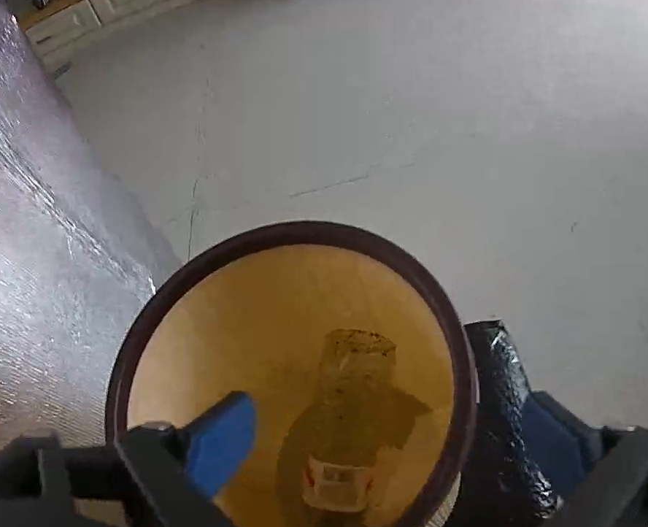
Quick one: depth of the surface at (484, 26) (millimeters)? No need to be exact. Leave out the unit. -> 1293
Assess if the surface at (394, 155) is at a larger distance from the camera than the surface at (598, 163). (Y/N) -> Y.
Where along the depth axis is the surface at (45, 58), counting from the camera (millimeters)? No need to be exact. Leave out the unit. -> 1909
